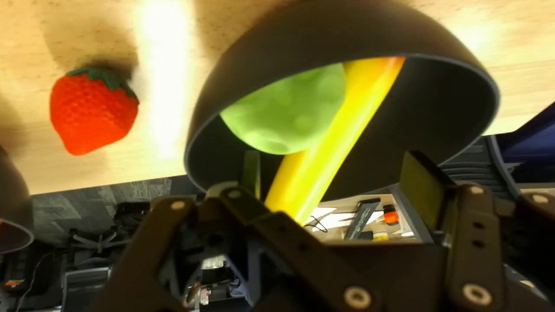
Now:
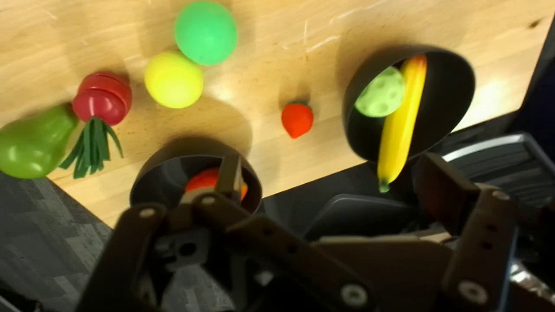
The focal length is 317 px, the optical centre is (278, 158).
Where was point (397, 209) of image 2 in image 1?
hidden
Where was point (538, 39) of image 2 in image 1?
out of view
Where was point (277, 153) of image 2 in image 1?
hidden
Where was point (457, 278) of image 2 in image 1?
on the gripper
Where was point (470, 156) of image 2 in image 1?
hidden
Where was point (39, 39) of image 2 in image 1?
out of view
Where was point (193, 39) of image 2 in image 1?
out of view
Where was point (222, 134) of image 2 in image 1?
out of view
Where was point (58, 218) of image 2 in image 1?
out of view
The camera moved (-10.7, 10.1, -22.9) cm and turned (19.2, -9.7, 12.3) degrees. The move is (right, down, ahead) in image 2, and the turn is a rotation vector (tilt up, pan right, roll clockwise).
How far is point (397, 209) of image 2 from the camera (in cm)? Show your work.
Match in image 1: hidden, so can't triangulate
Depth ≈ 140.5 cm
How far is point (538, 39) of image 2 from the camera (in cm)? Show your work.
Match in image 1: out of view, so can't triangulate
Depth ≈ 42.7 cm
